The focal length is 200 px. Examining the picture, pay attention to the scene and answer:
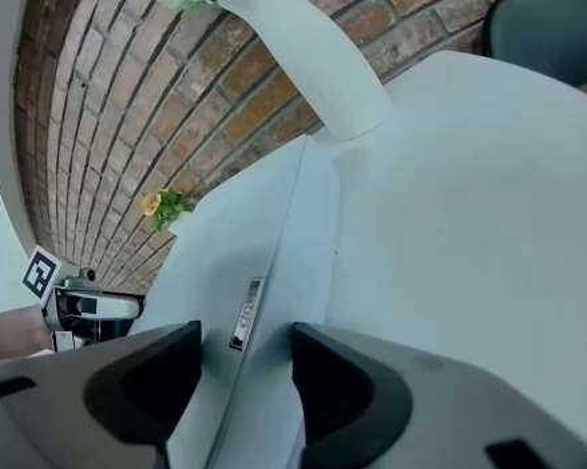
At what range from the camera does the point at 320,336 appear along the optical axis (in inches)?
3.28

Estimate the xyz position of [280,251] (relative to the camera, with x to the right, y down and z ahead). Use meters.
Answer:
(-0.007, 0.009, 0.110)

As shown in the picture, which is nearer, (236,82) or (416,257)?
(416,257)

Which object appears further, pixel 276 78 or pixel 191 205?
pixel 191 205

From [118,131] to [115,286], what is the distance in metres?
1.25

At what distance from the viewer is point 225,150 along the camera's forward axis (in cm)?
38.4

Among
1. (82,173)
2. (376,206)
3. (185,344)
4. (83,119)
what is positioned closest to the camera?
(185,344)

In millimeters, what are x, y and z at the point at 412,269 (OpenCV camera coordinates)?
(79, 23, 129)

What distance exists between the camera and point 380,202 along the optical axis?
0.18 meters

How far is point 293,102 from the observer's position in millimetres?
318

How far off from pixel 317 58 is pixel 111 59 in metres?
0.40

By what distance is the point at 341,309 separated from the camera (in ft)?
0.47

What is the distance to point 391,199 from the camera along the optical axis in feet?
0.56

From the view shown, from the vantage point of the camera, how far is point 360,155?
9.10 inches

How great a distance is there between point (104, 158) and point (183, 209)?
288 millimetres

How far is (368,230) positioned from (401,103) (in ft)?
0.65

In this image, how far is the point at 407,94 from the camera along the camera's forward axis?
23.6cm

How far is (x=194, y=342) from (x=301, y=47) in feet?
0.95

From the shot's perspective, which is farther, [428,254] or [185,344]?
[428,254]

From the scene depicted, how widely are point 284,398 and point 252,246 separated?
8.9 cm

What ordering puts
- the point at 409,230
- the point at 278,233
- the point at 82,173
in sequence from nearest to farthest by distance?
the point at 278,233
the point at 409,230
the point at 82,173

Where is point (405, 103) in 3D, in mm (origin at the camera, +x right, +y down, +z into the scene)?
(152, -165, 228)

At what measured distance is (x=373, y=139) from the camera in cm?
23.2
